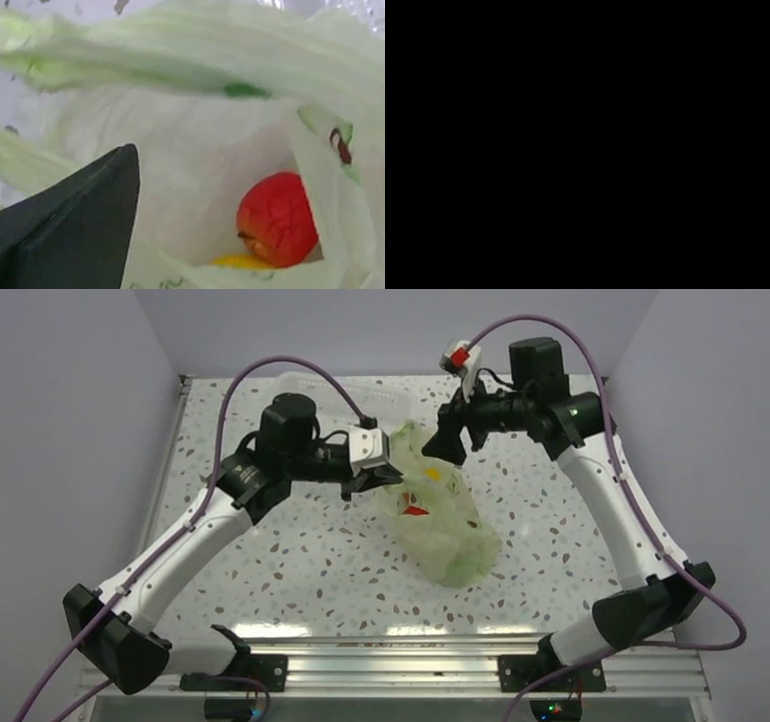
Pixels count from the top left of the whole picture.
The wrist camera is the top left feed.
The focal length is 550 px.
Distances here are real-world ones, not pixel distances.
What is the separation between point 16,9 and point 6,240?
50.7 cm

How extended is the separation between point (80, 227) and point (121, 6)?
44.4cm

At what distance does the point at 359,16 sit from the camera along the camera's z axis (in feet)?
1.512

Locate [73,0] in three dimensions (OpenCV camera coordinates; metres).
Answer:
(-0.114, -0.139, 0.538)

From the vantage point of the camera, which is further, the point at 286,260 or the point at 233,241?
the point at 233,241

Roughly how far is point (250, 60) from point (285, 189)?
213 mm

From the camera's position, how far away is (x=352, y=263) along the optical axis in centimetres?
26.3

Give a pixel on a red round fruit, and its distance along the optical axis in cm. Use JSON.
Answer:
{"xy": [275, 218], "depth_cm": 39.9}

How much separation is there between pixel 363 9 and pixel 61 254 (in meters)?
0.423

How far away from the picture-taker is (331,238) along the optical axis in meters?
0.258

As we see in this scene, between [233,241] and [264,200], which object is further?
[233,241]

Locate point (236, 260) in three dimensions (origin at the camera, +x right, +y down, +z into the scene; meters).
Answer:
(0.036, 0.091, 0.446)

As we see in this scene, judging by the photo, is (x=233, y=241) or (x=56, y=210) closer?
(x=56, y=210)

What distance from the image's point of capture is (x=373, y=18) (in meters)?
0.458

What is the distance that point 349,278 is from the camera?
269 mm

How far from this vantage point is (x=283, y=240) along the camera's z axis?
15.67 inches

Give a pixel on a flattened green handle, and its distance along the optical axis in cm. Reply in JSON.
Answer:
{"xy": [162, 49], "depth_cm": 19.9}

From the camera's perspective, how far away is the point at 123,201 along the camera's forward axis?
0.447 feet

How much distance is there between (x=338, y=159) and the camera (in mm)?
242
